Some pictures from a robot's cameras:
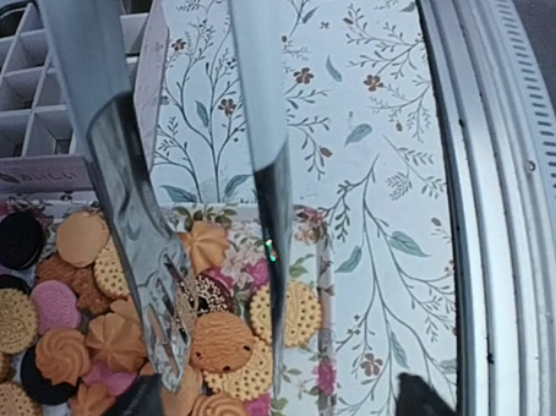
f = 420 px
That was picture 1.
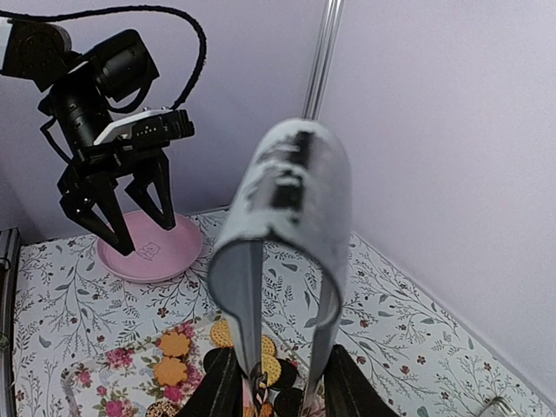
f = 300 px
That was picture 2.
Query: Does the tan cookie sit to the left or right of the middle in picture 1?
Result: left
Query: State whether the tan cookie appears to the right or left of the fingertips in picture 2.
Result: left
